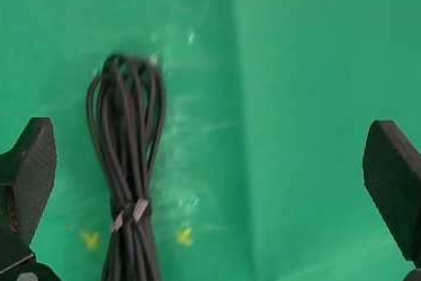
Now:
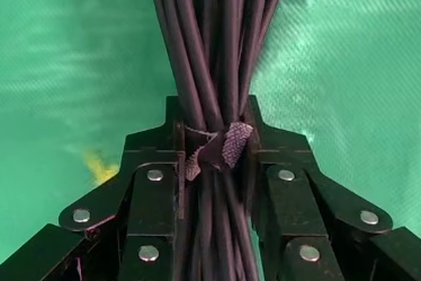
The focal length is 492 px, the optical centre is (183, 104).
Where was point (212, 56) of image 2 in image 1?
[126, 168]
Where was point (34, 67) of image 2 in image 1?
hidden
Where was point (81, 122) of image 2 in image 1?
[72, 212]
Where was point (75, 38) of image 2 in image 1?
[61, 167]
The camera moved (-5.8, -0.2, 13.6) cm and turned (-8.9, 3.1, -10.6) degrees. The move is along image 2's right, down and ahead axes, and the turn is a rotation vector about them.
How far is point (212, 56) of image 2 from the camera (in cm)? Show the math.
In image 1: (126, 168)
Lens distortion: small
Without the rotation = (126, 168) rotated by (8.9, -3.1, 10.6) degrees = (96, 78)
Parallax in x = 96 - 212 = -116 px
Pixels from centre = 96 - 183 = -87 px
Depth = (focal length * move right - pixels from centre * move ahead) / parallax = (492 * (-5.8) - (-87) * 13.6) / (-116) = (-2853.6 - (-1183.2)) / (-116) = -1670.4 / (-116) = 14.4 cm
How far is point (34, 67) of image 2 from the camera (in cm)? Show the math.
In image 1: hidden, so can't triangulate
Depth by eye: about 17.3 cm
